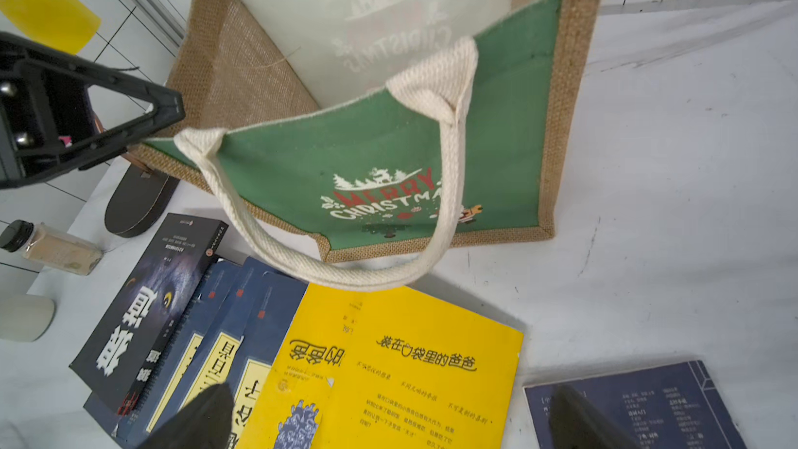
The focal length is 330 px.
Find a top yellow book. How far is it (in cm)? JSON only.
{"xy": [378, 421], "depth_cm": 26.8}
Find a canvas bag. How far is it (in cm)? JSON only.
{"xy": [345, 174], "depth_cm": 21.4}
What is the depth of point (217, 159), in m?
0.191
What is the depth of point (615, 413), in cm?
24.0
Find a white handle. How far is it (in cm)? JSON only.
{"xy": [429, 89], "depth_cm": 14.0}
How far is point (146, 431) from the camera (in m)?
0.321
